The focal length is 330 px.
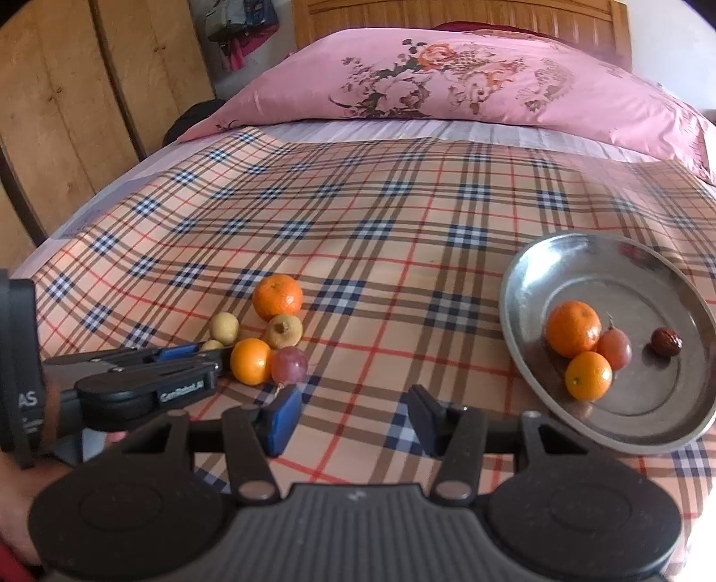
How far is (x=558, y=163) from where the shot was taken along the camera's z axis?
0.384 meters

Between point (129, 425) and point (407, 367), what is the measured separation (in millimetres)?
175

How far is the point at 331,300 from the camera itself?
28.7 centimetres

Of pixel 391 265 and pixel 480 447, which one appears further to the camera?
pixel 391 265

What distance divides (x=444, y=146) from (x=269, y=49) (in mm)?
2055

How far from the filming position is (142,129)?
4.817 feet

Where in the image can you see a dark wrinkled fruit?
[666,342]

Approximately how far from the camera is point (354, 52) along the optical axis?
642 mm

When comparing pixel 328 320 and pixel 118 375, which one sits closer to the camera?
pixel 118 375

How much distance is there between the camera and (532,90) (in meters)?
0.547

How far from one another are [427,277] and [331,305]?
8.6 centimetres

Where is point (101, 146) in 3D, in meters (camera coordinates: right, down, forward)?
(-1.402, -0.923, 1.254)

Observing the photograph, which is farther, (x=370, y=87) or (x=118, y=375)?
(x=370, y=87)

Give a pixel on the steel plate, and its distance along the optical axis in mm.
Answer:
(527, 269), 246 mm

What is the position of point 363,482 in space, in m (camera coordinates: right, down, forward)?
(0.003, 0.095, 0.173)

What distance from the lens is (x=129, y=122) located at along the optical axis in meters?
1.373

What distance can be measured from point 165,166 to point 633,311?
1077 mm

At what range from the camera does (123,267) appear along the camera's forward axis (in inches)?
15.29

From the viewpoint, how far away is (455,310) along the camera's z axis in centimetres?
25.6
